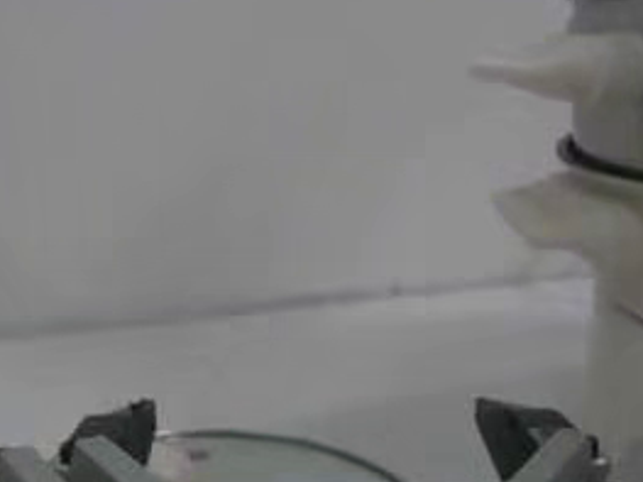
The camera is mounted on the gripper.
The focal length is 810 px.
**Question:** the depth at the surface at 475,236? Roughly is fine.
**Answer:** Approx. 0.65 m.

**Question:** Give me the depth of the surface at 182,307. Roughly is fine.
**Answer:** Approx. 0.66 m.

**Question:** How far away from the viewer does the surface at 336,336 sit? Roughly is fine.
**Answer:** Approx. 0.58 m.

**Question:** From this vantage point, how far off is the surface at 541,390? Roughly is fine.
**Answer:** Approx. 0.47 m.

